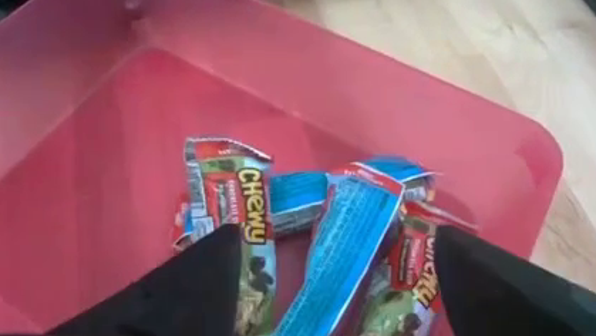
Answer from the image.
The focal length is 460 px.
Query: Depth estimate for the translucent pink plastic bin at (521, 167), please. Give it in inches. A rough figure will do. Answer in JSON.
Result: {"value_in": 8}
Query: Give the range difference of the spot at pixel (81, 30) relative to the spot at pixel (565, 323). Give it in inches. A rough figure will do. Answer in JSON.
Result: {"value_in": 8}
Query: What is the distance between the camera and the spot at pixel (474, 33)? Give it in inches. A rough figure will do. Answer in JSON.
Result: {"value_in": 12}
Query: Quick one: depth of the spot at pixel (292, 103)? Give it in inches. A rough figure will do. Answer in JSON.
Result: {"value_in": 11}
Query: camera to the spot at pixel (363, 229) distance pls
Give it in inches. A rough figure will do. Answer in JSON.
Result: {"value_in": 8}
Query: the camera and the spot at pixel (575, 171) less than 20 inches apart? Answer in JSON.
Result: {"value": true}
